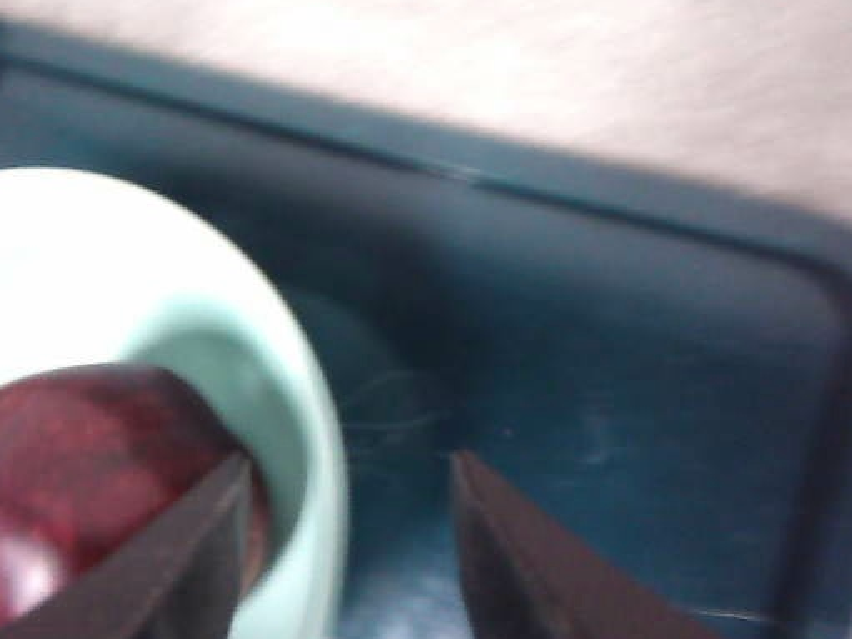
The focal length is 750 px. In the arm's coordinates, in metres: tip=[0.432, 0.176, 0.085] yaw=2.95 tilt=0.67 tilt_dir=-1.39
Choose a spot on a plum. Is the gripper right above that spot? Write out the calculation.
Plum: pixel (75, 493)
Going straight down, the gripper lands at: (352, 478)
Gap right in the picture ≈ -0.043 m
Gap up in the picture ≈ -0.002 m
Picture right, in the arm's axes = (cos(yaw), sin(yaw)) = (cos(2.95), sin(2.95)) = (-0.982, 0.190)
Picture up, in the arm's axes = (-sin(yaw), cos(yaw)) = (-0.190, -0.982)
Move = gap right × picture right + gap up × picture up = -0.043 × (-0.982, 0.190) + (-0.002) × (-0.190, -0.982) = (0.043, -0.006) m
Goal = tip + move = (0.432, 0.176) + (0.043, -0.006) = (0.475, 0.170) m
Length of the move = √(0.043² + (-0.006)²) = 0.043 m
Lined up (within 0.02 m)? 0.043 ≥ 0.02, so no
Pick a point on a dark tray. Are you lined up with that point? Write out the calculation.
Dark tray: pixel (584, 349)
Going straight down, the gripper lands at: (352, 478)
Gap right in the picture ≈ 0.039 m
Gap up in the picture ≈ 0.029 m
Picture right, in the arm's axes = (cos(yaw), sin(yaw)) = (cos(2.95), sin(2.95)) = (-0.982, 0.190)
Picture up, in the arm's axes = (-sin(yaw), cos(yaw)) = (-0.190, -0.982)
Move = gap right × picture right + gap up × picture up = 0.039 × (-0.982, 0.190) + 0.029 × (-0.190, -0.982) = (-0.044, -0.021) m
Goal = tip + move = (0.432, 0.176) + (-0.044, -0.021) = (0.388, 0.155) m
Length of the move = √((-0.044)² + (-0.021)²) = 0.049 m
Lined up (within 0.02 m)? 0.049 ≥ 0.02, so no
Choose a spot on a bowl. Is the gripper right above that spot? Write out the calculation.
Bowl: pixel (50, 251)
Going straight down, the gripper lands at: (352, 478)
Gap right in the picture ≈ -0.069 m
Gap up in the picture ≈ 0.048 m
Picture right, in the arm's axes = (cos(yaw), sin(yaw)) = (cos(2.95), sin(2.95)) = (-0.982, 0.190)
Picture up, in the arm's axes = (-sin(yaw), cos(yaw)) = (-0.190, -0.982)
Move = gap right × picture right + gap up × picture up = -0.069 × (-0.982, 0.190) + 0.048 × (-0.190, -0.982) = (0.059, -0.060) m
Goal = tip + move = (0.432, 0.176) + (0.059, -0.060) = (0.491, 0.116) m
Length of the move = √(0.059² + (-0.060)²) = 0.084 m
Lined up (within 0.02 m)? 0.084 ≥ 0.02, so no
